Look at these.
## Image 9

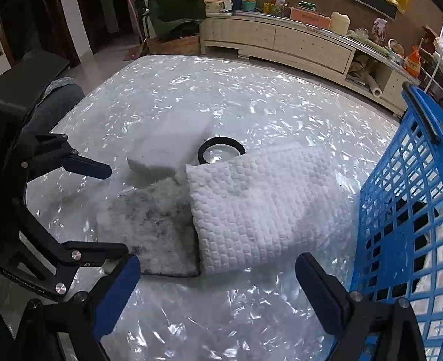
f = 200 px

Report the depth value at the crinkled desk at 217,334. 11.3 centimeters
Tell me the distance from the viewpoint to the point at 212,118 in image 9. 21.2 centimeters
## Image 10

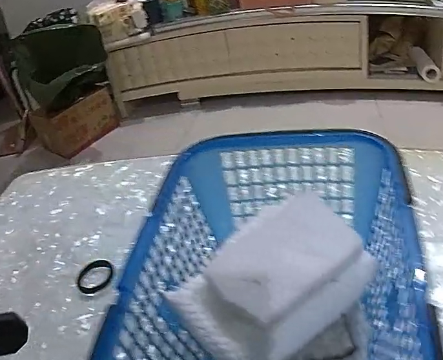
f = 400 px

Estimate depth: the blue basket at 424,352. 15.1 centimeters
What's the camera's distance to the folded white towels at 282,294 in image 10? 22.3 centimeters
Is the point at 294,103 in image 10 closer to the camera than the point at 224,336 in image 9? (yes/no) No
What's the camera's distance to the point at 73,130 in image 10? 166.6 centimeters
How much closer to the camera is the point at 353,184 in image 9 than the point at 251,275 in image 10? 4.7 centimeters
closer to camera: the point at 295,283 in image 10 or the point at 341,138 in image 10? The point at 295,283 in image 10
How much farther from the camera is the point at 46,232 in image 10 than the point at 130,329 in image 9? 41.9 centimeters
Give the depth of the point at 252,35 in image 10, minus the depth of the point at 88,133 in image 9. 130.1 centimeters
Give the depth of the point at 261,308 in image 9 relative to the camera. 12.5 centimeters
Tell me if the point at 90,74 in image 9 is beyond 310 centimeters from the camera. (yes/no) No
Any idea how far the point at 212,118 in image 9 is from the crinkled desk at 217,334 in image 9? 20.8 centimeters
